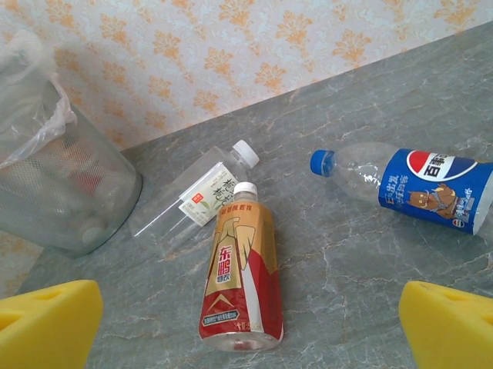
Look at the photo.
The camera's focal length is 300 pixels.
Approaching the blue-labelled bottle @ [416, 184] to sweep it over to the red-and-gold bottle @ [239, 277]: come at it from the right or left, in camera terms?
right
For a person standing opposite the camera and facing it, which side of the blue-labelled bottle @ [416, 184] is the red-and-gold bottle @ [239, 277] on from their point of view, left or right?
right
If you pan a magnifier upward starting at the photo's bottom edge, which of the red-and-gold bottle @ [239, 277] or the blue-labelled bottle @ [416, 184] does it pass over first?
the red-and-gold bottle
